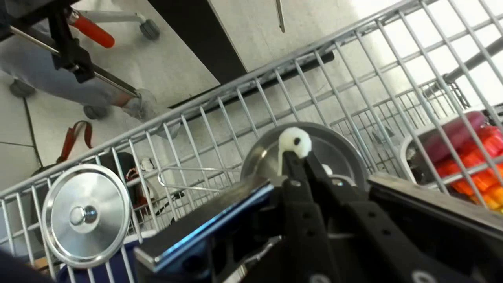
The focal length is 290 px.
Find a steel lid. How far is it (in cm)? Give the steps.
Pixel: (86, 211)
Edge pixels: (73, 266), (98, 165)
Size in pixels = √((98 - 73)² + (266 - 165)²) = 104 px
Real size ≈ 10.1 cm
Depth = focal length × real size / size in pixels = 290 × 10.1 / 104 = 28.2 cm
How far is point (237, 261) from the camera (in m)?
0.111
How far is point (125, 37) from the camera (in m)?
1.159
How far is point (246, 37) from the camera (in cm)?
105.0
